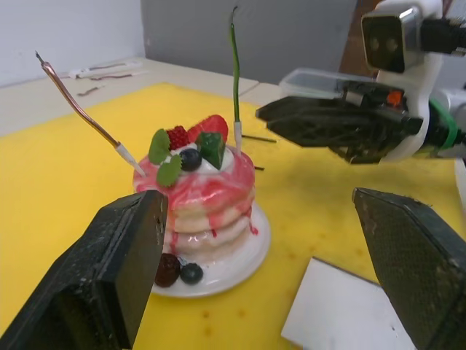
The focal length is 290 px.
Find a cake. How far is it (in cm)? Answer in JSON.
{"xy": [204, 176], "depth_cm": 16.9}
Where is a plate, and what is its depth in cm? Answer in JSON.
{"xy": [223, 273], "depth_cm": 18.0}
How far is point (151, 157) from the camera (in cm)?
18.0
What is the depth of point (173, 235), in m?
0.174
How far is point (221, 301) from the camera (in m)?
0.177
